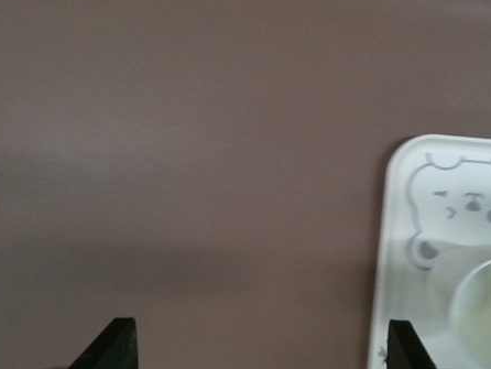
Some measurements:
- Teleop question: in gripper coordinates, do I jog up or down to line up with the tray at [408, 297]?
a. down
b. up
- a
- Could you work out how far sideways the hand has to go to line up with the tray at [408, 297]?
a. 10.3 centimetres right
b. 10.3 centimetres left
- a
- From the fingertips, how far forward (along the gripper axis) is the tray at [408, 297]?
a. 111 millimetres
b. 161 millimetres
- b
